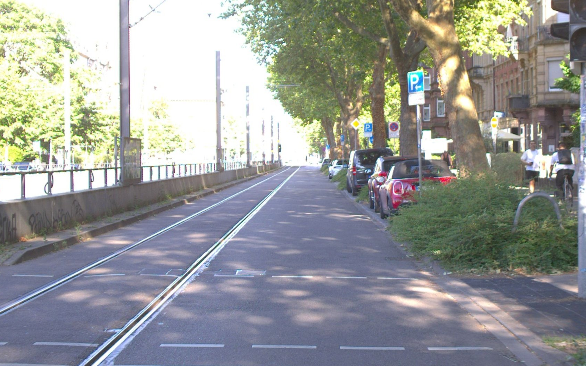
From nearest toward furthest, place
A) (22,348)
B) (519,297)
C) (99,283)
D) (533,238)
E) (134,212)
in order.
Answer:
1. (22,348)
2. (519,297)
3. (99,283)
4. (533,238)
5. (134,212)

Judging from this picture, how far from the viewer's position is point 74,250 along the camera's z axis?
60.7 ft

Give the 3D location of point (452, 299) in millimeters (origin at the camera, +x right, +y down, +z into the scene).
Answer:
(1625, 1175, 12136)

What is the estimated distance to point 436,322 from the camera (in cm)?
1040

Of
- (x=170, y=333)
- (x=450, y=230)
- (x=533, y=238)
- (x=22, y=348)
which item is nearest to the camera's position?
(x=22, y=348)

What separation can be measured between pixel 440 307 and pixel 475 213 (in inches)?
193

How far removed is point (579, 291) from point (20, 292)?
5837 mm

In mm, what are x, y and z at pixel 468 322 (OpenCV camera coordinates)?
(1523, 1206, 10355)

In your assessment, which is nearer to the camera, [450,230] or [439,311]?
[439,311]

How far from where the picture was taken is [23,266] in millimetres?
15400

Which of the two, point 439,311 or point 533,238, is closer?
point 439,311

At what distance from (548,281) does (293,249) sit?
6.42m

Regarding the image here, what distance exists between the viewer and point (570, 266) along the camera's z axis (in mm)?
14711

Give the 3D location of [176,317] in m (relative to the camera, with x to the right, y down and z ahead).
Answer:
(-1.01, 1.16, 10.34)

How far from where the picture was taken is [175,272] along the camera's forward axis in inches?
581

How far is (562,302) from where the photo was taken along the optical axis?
11.5 m

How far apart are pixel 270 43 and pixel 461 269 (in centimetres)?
5761

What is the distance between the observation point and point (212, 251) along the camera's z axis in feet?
60.5

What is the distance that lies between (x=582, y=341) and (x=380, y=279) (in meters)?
5.53

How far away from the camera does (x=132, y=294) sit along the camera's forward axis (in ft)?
39.9

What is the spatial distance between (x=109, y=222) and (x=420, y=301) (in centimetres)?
1339

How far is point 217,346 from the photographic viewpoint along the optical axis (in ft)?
28.9

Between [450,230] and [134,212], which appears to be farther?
[134,212]
